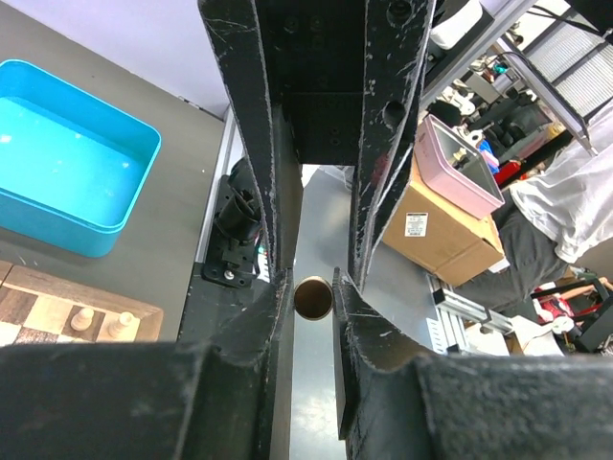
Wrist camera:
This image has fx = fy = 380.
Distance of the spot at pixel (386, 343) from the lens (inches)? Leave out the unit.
3.0
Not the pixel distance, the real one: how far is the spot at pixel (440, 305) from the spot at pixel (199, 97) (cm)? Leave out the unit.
64.4
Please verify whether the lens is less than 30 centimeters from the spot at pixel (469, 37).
no
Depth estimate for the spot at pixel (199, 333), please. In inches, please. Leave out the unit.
17.4
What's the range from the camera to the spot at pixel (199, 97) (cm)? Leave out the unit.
72.3
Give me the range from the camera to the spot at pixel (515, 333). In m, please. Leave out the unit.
0.929
